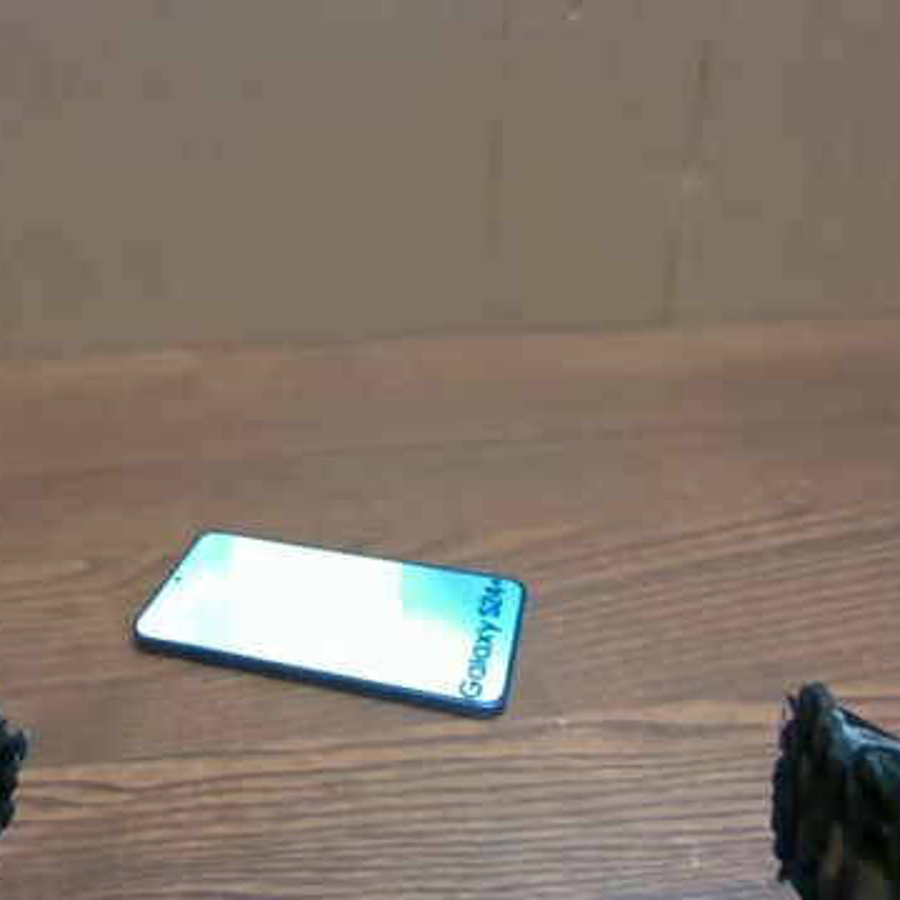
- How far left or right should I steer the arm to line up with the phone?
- 0.7 centimetres to the left
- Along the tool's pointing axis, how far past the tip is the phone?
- 20.1 centimetres
